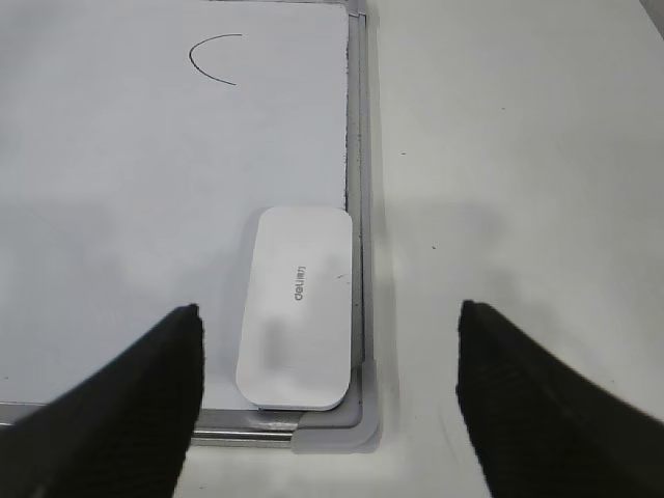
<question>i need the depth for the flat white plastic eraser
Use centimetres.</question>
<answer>About 28.5 cm from the camera.</answer>
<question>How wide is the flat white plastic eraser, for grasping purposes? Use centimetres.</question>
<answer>Somewhere near 6.0 cm.</answer>
